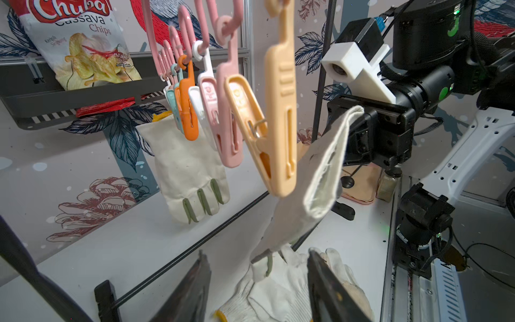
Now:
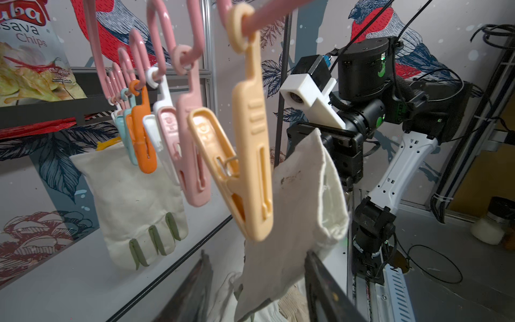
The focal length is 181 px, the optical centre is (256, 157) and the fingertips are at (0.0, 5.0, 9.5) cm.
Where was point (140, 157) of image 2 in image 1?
[186, 126]
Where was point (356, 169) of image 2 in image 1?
[402, 149]
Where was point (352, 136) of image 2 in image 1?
[401, 112]
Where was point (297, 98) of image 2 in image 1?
[340, 69]
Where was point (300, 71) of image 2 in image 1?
[346, 39]
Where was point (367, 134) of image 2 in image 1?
[425, 108]
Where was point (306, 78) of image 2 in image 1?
[352, 47]
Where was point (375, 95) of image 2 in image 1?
[442, 60]
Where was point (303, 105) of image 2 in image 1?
[346, 77]
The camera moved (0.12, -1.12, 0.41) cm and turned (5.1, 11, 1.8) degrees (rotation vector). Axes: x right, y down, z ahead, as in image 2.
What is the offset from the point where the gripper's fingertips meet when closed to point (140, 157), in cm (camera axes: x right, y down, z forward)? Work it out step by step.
Same point in image 1: (186, 126)
Lens distortion: small, but non-square pixels can throw off triangulation
Estimated depth ≈ 17.5 cm
Right of the camera = (x - centre x) · depth / focal length = (140 - 256) · 17.5 / 181 = -11.2 cm
Down from the camera = (y - centre y) · depth / focal length = (157 - 157) · 17.5 / 181 = 0.0 cm
From the fingertips = (right, down, depth) - fingertips = (-11.2, 0.0, 17.5) - (0.0, 5.0, 9.5) = (-11.2, -5.0, 8.0) cm
Would closing now pinch that exact spot? no
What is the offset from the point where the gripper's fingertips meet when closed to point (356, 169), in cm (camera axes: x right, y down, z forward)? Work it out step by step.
Same point in image 1: (402, 149)
Lens distortion: small, but non-square pixels can throw off triangulation
Estimated depth ≈ 22.3 cm
Right of the camera = (x - centre x) · depth / focal length = (356 - 256) · 22.3 / 181 = 12.3 cm
Down from the camera = (y - centre y) · depth / focal length = (169 - 157) · 22.3 / 181 = 1.5 cm
From the fingertips = (right, down, depth) - fingertips = (12.3, 1.5, 22.3) - (0.0, 5.0, 9.5) = (12.3, -3.5, 12.8) cm
Would closing now pinch that exact spot? no
